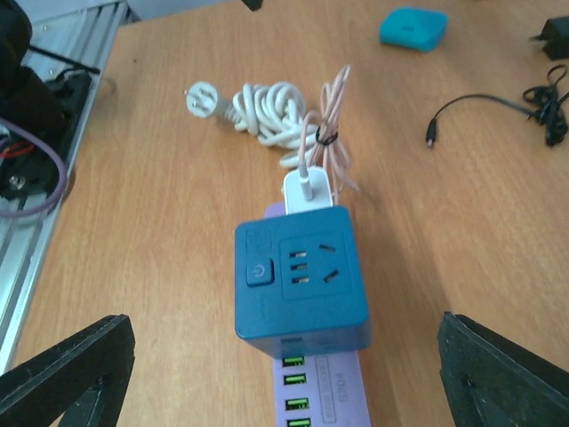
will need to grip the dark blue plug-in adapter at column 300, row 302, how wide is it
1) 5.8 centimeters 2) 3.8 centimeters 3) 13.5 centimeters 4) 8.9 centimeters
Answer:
1
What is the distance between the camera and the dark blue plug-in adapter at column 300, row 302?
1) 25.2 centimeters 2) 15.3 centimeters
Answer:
2
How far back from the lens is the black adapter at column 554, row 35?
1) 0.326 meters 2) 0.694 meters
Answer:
1
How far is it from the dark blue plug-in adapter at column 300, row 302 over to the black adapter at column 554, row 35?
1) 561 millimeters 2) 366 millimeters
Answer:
2
